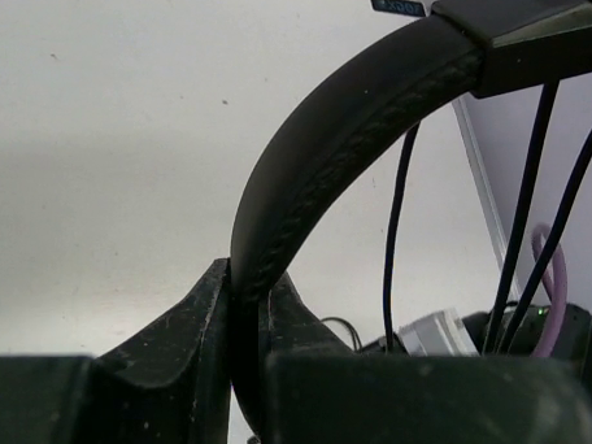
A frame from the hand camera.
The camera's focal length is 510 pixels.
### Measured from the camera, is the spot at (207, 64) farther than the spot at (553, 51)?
yes

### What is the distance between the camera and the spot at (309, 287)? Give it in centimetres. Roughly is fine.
I'd estimate 62 cm.

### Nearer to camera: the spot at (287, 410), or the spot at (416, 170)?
Going with the spot at (287, 410).

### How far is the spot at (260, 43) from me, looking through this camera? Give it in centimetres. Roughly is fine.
I'd estimate 70 cm.

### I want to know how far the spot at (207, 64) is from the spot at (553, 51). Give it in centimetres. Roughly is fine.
Around 61 cm, point to point.

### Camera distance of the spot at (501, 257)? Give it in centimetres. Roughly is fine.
78 cm.

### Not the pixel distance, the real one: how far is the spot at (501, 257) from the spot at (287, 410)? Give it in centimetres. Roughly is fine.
I'd say 81 cm.

